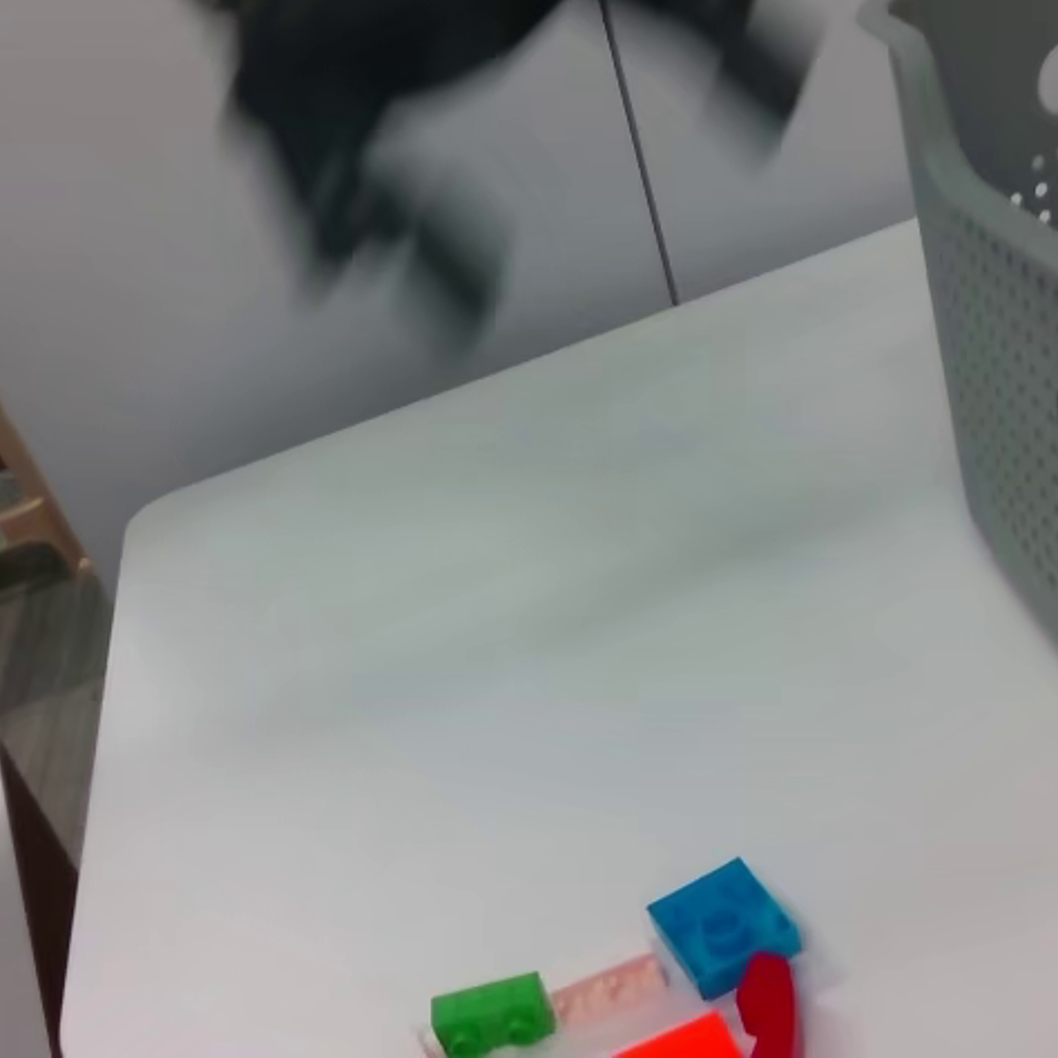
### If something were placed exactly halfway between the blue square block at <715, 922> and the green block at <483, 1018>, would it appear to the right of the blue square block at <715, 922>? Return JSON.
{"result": "no"}

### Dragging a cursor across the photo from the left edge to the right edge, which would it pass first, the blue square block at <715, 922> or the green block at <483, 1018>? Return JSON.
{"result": "the green block"}

